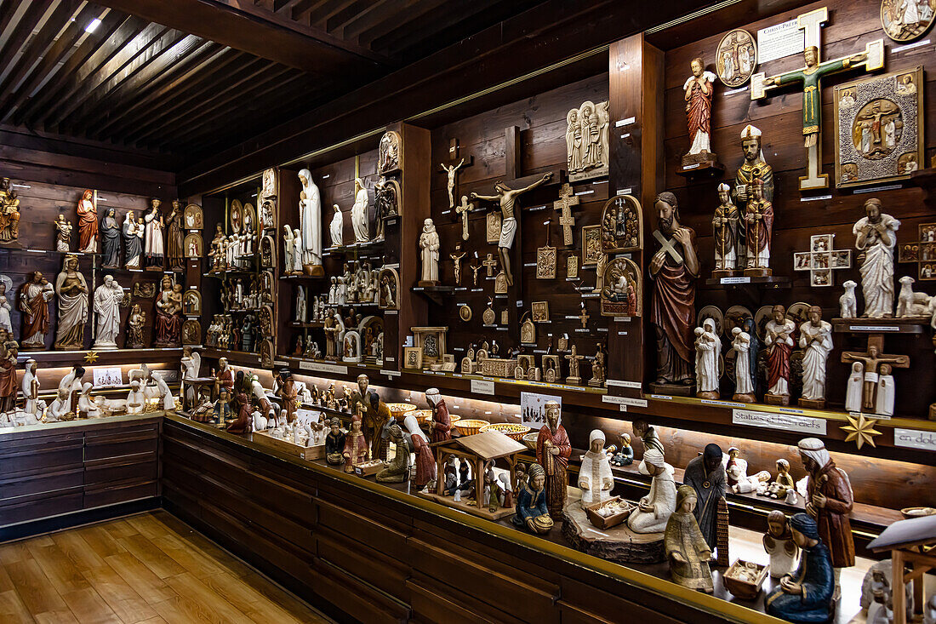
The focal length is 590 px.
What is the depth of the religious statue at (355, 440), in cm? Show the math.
Opposite edges: (356, 415), (352, 471)
Real size ≈ 38.4 cm
Size in pixels = √((356 − 352)² + (471 − 415)²) = 56 px
Distance = focal length × real size ÷ size in pixels = 590 × 38.4 ÷ 56 = 404.6 cm
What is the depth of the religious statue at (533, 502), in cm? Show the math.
Opposite edges: (531, 464), (544, 534)
Real size ≈ 33.1 cm
Size in pixels = √((544 − 531)² + (534 − 464)²) = 71 px
Distance = focal length × real size ÷ size in pixels = 590 × 33.1 ÷ 71 = 275.1 cm
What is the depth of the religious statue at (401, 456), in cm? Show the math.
Opposite edges: (396, 423), (382, 483)
Real size ≈ 37.4 cm
Size in pixels = √((396 − 382)² + (483 − 423)²) = 62 px
Distance = focal length × real size ÷ size in pixels = 590 × 37.4 ÷ 62 = 355.9 cm
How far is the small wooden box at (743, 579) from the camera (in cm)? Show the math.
Opposite edges: (723, 574), (762, 584)
Real size ≈ 14.3 cm
Size in pixels = √((762 − 723)² + (584 − 574)²) = 40 px
Distance = focal length × real size ÷ size in pixels = 590 × 14.3 ÷ 40 = 210.9 cm
